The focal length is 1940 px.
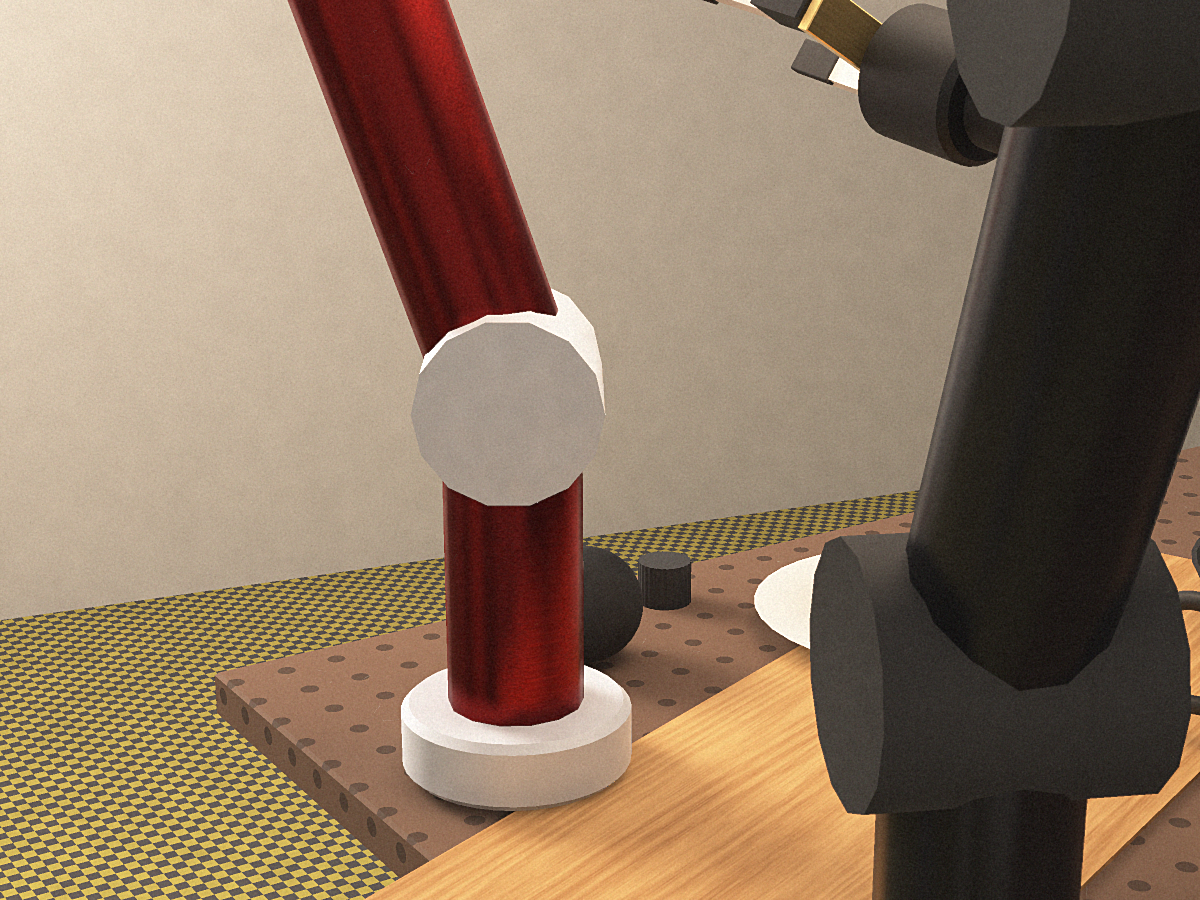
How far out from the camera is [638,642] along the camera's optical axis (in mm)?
1143

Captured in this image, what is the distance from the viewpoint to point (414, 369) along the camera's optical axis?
3680 mm

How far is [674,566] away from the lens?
1.19 metres

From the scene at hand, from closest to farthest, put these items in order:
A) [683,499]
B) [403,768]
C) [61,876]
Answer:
[403,768] → [61,876] → [683,499]

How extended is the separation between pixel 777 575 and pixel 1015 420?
2.211 ft

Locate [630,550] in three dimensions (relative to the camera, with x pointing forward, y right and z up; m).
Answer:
(3.844, 0.061, -0.200)

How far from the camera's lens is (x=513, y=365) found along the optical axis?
87.5cm

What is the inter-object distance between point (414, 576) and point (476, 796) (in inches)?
109.98

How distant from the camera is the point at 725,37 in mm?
3752

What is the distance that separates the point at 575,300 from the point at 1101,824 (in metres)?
2.91

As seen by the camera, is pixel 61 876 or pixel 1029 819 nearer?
pixel 1029 819

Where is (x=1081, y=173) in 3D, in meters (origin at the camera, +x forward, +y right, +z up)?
(0.480, 0.119, 0.069)

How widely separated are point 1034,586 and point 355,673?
1.975 ft

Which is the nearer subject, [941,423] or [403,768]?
[941,423]

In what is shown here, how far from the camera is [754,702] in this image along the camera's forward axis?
1.05 meters

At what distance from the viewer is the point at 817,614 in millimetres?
666

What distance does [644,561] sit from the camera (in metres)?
1.20
